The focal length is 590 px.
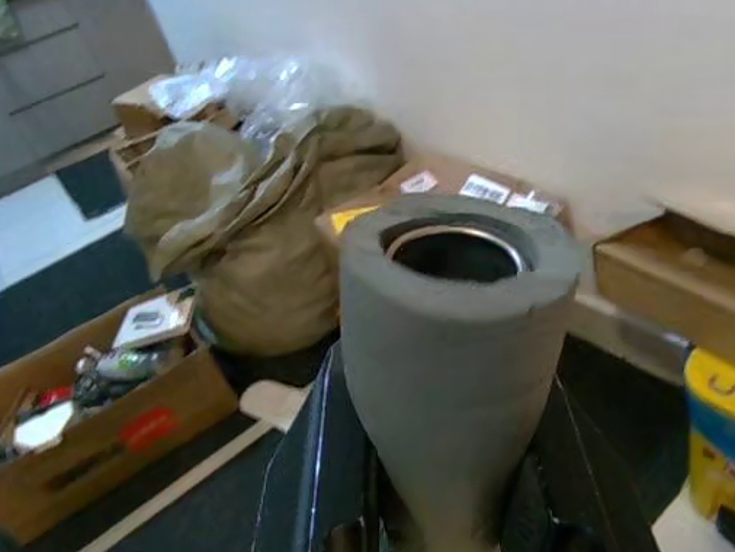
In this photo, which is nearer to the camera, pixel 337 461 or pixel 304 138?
pixel 337 461

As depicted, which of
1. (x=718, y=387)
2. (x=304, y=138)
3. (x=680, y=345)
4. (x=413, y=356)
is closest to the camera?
(x=413, y=356)

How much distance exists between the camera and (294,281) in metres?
1.146

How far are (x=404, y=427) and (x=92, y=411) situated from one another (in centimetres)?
121.0

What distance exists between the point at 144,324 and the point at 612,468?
126.3 cm

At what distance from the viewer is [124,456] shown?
3.640 ft

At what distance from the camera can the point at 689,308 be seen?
2.245 feet

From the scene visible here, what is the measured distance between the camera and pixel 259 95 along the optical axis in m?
1.287

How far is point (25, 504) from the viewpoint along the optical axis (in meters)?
1.046

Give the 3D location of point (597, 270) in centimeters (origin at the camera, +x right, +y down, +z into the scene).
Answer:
(30.9, -0.7, 78.3)

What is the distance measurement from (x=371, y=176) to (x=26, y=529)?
90.7 centimetres

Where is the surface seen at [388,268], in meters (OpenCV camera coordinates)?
(0.002, -0.001, 0.064)

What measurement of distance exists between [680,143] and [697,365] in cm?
28.4

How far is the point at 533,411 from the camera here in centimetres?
6.8

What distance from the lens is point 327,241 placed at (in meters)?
1.070

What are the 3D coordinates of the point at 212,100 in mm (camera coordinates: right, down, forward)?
(-369, -419, 1400)

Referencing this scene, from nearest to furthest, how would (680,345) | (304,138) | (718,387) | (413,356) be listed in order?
(413,356), (718,387), (680,345), (304,138)

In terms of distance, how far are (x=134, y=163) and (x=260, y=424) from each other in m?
0.789

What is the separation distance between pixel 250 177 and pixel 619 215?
2.151ft

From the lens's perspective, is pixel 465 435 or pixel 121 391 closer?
pixel 465 435

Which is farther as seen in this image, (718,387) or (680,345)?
(680,345)

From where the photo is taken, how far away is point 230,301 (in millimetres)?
1171

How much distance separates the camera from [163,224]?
115.5cm
